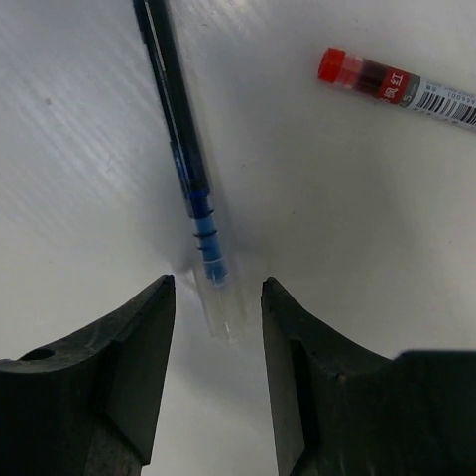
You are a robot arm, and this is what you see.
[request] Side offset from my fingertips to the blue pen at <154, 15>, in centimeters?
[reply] 1.7 cm to the left
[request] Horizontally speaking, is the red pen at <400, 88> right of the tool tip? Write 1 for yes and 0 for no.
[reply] 1
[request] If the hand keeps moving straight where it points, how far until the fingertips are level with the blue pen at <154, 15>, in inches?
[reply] 1.6 in
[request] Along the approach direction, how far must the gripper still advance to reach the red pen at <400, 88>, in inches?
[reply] 1.0 in
